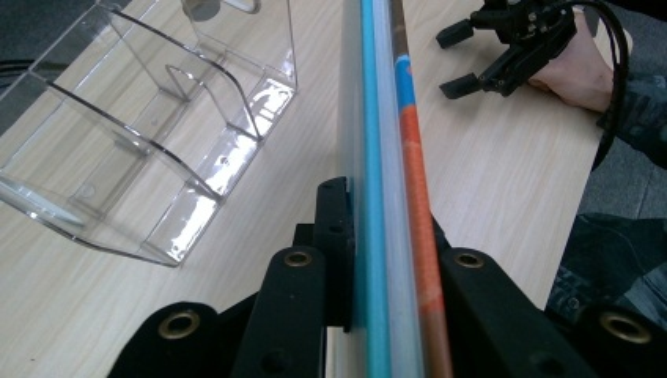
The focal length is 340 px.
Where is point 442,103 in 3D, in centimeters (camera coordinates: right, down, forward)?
(13.5, -10.4, 41.5)

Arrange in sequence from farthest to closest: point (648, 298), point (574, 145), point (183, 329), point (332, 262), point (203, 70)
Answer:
point (574, 145) → point (648, 298) → point (203, 70) → point (332, 262) → point (183, 329)

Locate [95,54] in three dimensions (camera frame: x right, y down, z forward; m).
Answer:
(-0.218, -0.123, 0.310)

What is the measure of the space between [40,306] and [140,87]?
0.257m

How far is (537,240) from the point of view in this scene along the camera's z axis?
36.5 centimetres

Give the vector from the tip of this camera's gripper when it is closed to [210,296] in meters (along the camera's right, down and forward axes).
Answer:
(-0.131, 0.101, 0.224)

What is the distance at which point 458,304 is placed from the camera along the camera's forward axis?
0.066 m

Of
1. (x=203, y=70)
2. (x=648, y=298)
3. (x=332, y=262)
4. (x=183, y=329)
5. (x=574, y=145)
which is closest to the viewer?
(x=183, y=329)

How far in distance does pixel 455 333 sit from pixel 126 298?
36.0 centimetres

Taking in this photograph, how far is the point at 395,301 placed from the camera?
6.3 cm

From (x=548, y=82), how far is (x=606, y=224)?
174 millimetres

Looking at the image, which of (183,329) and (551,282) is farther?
(551,282)

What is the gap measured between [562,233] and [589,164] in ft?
0.314

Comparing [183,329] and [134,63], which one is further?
[134,63]

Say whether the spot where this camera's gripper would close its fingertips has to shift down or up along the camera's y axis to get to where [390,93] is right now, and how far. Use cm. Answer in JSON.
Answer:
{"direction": "up", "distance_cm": 3.2}

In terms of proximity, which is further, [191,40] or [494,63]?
[191,40]

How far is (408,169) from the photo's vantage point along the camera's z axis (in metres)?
0.080

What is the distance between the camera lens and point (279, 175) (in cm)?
37.8

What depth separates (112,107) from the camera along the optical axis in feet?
1.320

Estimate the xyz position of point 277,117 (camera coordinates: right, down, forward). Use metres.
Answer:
(-0.063, -0.083, 0.398)

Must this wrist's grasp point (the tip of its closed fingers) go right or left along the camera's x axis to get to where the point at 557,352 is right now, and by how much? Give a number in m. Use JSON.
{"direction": "right", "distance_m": 0.023}

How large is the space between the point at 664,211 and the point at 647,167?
14.4cm

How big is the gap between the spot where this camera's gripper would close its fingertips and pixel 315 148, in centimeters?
28.3

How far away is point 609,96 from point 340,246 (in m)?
0.438

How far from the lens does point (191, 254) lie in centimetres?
34.9

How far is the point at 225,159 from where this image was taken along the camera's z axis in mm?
382

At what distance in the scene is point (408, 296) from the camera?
64mm
